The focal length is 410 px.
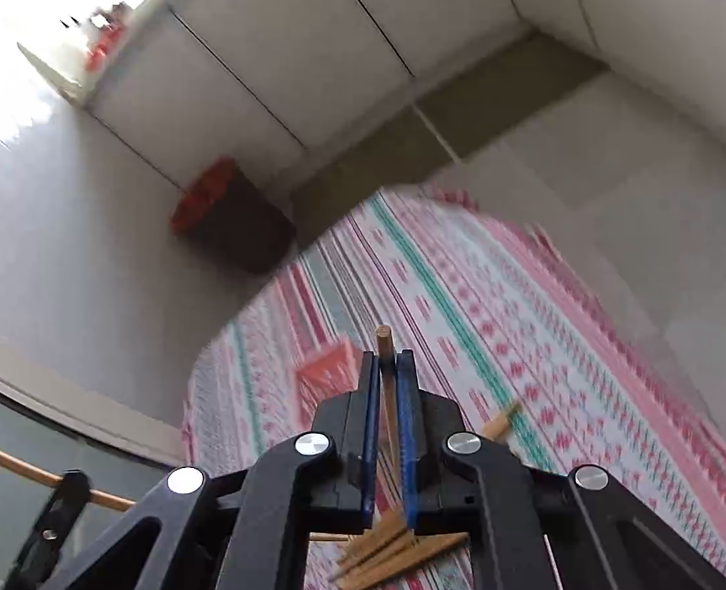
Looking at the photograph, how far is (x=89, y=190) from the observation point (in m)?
0.84

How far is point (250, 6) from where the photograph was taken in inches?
33.07

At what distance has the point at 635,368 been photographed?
29.4cm

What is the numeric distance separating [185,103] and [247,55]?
9.10 inches

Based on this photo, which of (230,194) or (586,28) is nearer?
(586,28)

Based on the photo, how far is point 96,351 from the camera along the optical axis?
0.68 meters

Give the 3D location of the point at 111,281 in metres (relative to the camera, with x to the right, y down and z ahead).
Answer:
(-0.575, -0.020, 0.798)

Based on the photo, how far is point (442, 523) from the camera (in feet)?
0.22

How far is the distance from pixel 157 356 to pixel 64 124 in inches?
27.43

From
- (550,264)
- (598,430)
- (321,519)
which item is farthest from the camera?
(550,264)

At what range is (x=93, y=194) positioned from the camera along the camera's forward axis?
845 mm

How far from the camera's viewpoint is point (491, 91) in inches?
39.22

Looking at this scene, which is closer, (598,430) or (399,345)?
(598,430)

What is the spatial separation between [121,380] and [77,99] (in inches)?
33.02

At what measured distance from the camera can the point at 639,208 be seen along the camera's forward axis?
59.8 centimetres

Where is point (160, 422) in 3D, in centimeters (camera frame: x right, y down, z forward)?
(-34.8, 22.3, 61.2)

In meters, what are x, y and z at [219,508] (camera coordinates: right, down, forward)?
(-0.027, 0.041, 0.066)

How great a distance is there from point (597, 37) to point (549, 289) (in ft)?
2.41

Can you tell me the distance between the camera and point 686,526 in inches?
7.84

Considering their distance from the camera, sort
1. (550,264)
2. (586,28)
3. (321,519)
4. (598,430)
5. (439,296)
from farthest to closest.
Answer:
1. (586,28)
2. (439,296)
3. (550,264)
4. (598,430)
5. (321,519)

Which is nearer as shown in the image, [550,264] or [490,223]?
[550,264]

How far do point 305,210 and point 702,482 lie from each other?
118.8cm

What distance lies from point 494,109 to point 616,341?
0.83 meters
